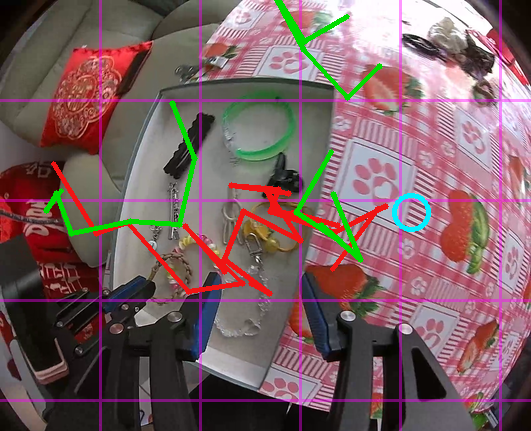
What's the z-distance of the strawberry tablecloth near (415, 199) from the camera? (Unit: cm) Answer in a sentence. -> Seen from the camera, the strawberry tablecloth near (415, 199) lies at a depth of 15.3 cm.
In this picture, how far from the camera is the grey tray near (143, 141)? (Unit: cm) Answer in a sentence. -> The range from the camera to the grey tray near (143, 141) is 20.3 cm.
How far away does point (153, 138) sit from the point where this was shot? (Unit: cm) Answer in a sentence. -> Measured from the camera, point (153, 138) is 21.6 cm away.
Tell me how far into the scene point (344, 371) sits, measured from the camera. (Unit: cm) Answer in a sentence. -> The distance between the camera and point (344, 371) comes out to 5.0 cm.
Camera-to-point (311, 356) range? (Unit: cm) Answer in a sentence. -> The depth of point (311, 356) is 17.4 cm.
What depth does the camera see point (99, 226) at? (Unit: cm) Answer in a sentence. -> Point (99, 226) sits 39.0 cm from the camera.
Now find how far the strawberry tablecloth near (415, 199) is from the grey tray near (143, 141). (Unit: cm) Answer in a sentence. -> From the grey tray near (143, 141) to the strawberry tablecloth near (415, 199) it is 30.6 cm.
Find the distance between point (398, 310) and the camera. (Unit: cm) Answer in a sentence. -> The distance between the lens and point (398, 310) is 15.3 cm.
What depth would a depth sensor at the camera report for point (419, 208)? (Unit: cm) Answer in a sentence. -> The distance between the camera and point (419, 208) comes out to 15.1 cm.
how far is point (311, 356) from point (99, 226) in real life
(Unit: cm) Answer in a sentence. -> Point (311, 356) lies at a distance from point (99, 226) of about 51.7 cm.
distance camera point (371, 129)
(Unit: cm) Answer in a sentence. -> Point (371, 129) appears at a camera distance of 16.5 cm.
